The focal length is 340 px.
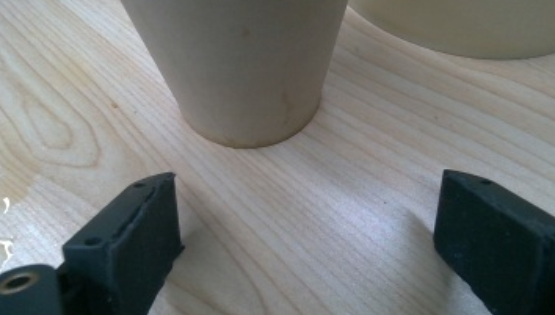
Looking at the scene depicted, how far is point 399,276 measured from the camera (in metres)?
0.097

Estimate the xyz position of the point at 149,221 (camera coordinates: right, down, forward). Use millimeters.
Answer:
(-27, 13, 70)

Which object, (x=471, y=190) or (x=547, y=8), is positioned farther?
(x=547, y=8)

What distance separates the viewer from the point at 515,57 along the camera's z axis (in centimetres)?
14.0

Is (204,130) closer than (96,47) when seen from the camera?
Yes

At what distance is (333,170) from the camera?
115 millimetres

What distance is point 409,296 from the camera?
0.094 metres

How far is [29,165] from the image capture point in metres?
0.115

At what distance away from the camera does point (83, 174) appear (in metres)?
0.113

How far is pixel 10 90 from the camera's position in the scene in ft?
0.434

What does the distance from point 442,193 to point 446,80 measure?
0.069 metres

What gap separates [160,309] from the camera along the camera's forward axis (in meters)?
0.092

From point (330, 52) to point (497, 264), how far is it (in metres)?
0.067

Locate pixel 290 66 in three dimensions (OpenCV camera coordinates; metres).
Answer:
(0.003, -0.023, 0.086)

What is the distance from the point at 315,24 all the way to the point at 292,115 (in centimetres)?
3.5

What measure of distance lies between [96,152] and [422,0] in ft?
0.433

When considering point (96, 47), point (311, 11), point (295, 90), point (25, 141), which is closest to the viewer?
point (311, 11)

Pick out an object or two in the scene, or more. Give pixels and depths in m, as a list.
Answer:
- paper cup (240,52): 0.077 m
